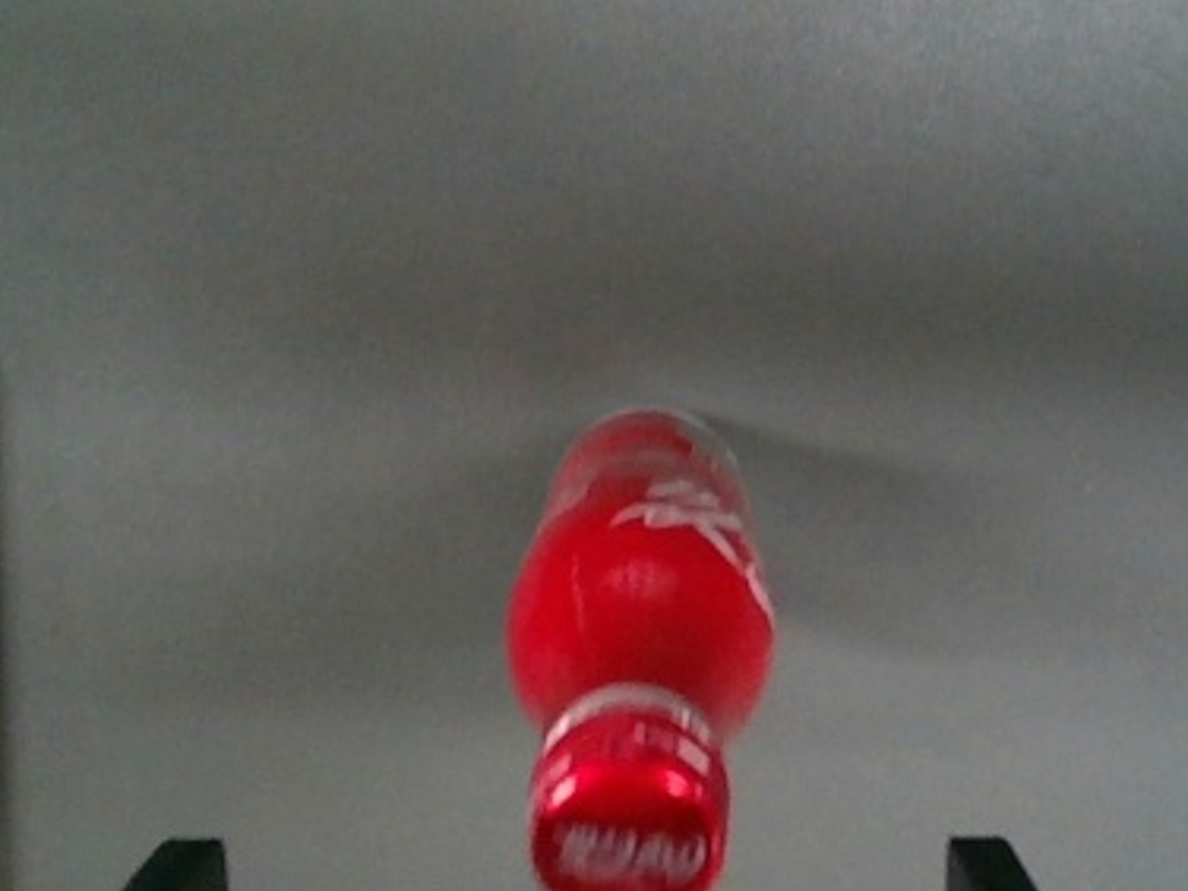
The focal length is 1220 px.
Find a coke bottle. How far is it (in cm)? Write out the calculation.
Position in the image: (639, 614)
Edge pixels: (513, 669), (766, 669)
Size in the image = 766 − 513 = 253 px
Physical size ≈ 4.7 cm
Depth = focal length × physical size ÷ size in the image = 1220 × 4.7 ÷ 253 = 22.7 cm
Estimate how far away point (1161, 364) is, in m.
0.328
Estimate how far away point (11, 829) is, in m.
0.358
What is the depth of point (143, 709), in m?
0.350
